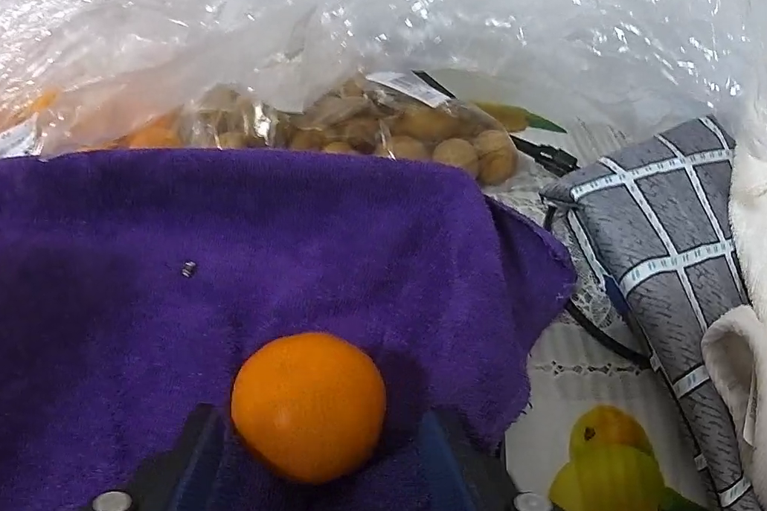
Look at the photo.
What would you say the width of the round orange near x=306, y=401 is, in centimeters? Tell me briefly.
Around 4.0 centimeters, I'd say.

Say the depth of the round orange near x=306, y=401. I need it in centimeters. Tell me briefly.
Roughly 10.9 centimeters from the viewpoint.

The grey checked cloth near x=646, y=213 — depth, in centimeters? Tell me briefly.
Roughly 14.7 centimeters from the viewpoint.

The purple towel near x=59, y=347 — depth, in centimeters? Tell me briefly.
The purple towel near x=59, y=347 sits about 15.9 centimeters away.

